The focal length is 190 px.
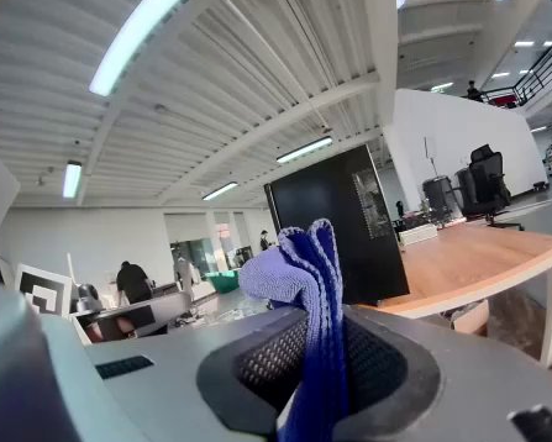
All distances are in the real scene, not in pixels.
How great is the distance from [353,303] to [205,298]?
19.255ft

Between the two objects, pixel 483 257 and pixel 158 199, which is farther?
pixel 158 199

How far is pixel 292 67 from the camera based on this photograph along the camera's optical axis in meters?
1.857

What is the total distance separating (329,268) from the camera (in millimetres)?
95

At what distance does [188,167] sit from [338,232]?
4.016 meters

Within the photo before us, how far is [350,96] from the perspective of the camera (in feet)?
7.386

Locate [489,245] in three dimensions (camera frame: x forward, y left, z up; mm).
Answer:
(476, -914, -122)

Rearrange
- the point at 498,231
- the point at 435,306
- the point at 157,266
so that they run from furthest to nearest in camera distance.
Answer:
the point at 157,266 > the point at 498,231 > the point at 435,306

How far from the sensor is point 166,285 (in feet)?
14.637

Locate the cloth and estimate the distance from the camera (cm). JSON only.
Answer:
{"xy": [304, 264], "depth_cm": 9.8}

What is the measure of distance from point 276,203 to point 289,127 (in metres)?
3.030

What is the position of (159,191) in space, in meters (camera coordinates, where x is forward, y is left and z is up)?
(4.594, 2.981, 0.700)

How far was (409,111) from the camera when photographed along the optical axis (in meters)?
3.055

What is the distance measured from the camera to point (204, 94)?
6.739 feet

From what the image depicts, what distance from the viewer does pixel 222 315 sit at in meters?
3.762

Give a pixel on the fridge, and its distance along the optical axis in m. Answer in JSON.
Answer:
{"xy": [337, 222], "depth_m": 0.530}

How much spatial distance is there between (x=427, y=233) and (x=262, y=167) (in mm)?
4306

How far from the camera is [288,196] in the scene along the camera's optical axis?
617 mm

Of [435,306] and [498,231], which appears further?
[498,231]
